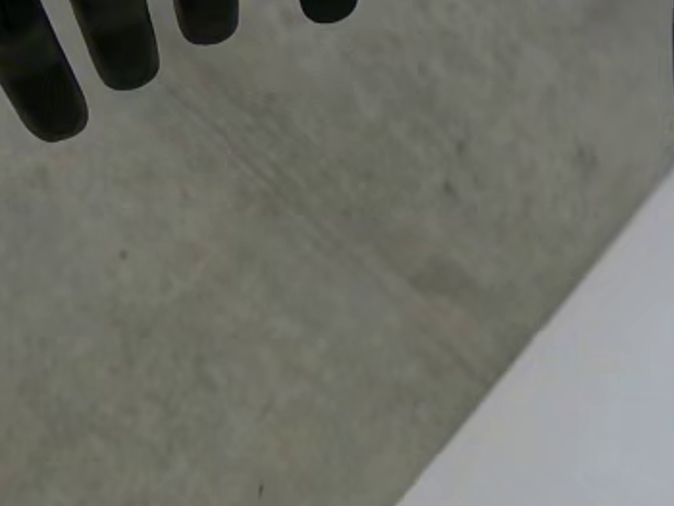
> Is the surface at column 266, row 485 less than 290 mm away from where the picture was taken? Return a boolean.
false
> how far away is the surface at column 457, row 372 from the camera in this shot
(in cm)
67.4
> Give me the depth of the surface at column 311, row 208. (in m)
0.663
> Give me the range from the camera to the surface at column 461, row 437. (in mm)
651
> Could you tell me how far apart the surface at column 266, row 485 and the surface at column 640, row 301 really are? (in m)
0.339
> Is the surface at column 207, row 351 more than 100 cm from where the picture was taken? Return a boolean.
false
